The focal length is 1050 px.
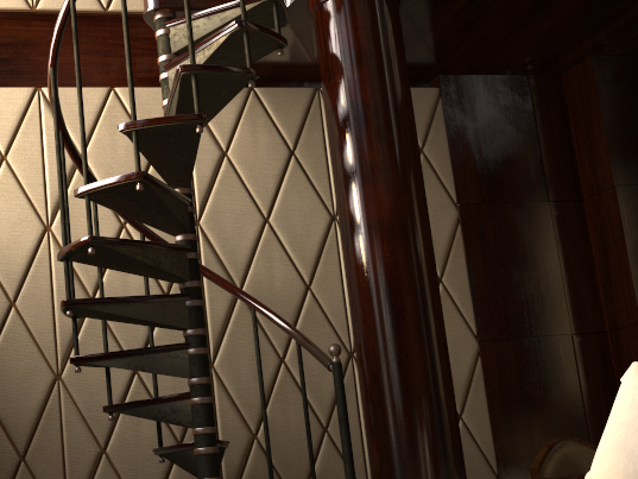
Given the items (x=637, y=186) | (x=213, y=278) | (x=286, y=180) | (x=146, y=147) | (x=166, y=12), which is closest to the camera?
(x=146, y=147)

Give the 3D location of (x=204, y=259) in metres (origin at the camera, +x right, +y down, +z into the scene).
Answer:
(-0.46, 0.08, 4.26)

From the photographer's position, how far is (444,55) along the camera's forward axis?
4612mm

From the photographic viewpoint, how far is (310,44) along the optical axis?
4.29 meters

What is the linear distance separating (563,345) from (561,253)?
1.36ft

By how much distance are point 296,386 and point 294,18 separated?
1459 millimetres

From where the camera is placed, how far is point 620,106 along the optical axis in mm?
4833

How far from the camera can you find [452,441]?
11.2ft

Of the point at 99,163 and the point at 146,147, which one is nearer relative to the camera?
the point at 146,147

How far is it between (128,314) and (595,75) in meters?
2.49

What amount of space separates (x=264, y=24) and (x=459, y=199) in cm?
133

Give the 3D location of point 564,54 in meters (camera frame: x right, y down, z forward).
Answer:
(1.09, -0.82, 4.79)

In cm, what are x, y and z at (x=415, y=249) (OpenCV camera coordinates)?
(32, 3, 353)

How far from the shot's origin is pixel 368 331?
3.50 meters

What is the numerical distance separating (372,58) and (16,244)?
1543 mm

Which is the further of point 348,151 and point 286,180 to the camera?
point 286,180

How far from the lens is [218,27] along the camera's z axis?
12.3 feet

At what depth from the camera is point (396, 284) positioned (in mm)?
3482

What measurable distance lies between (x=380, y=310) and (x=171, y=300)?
0.71 meters

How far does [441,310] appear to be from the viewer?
3.56 m

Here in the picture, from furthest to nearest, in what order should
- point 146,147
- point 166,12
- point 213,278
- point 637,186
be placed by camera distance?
point 637,186
point 213,278
point 166,12
point 146,147

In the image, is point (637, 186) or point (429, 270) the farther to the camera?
point (637, 186)

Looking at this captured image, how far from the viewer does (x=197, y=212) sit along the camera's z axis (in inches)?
169
